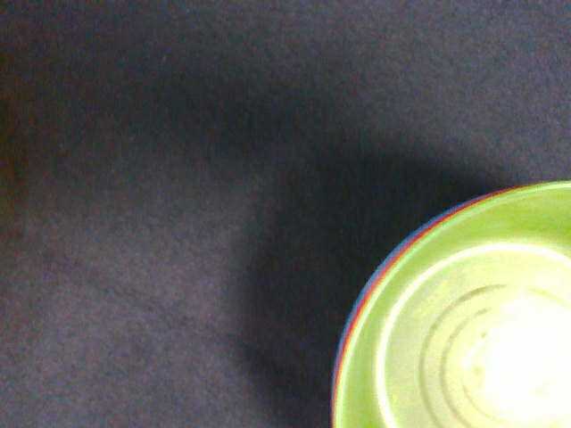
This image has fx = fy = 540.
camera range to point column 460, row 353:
18.4 cm
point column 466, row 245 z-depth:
17.6 cm
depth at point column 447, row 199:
19.4 cm
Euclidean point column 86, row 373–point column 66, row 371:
0.8 cm
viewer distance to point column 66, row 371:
19.9 cm
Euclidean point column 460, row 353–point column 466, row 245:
3.8 cm
